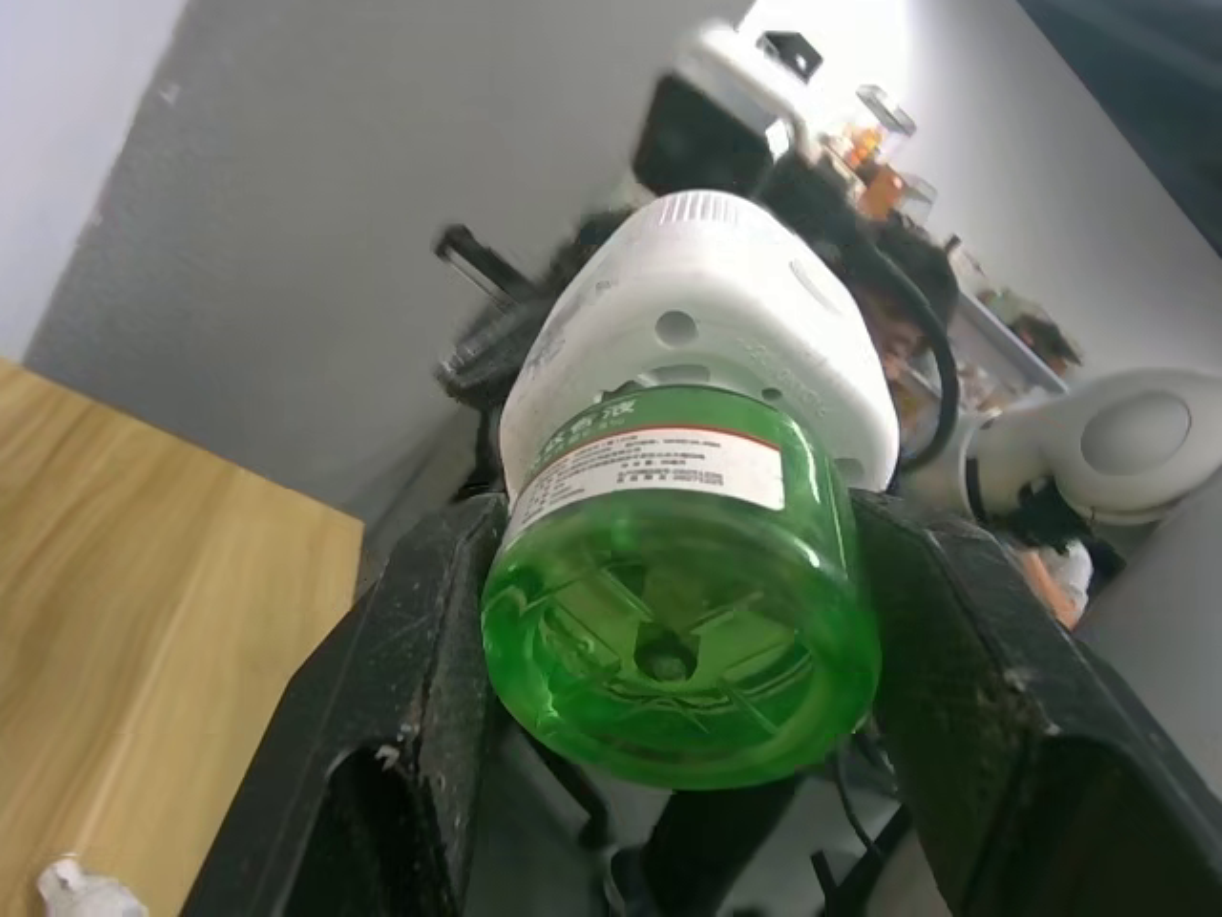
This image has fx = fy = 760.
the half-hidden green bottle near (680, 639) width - 1.6 in
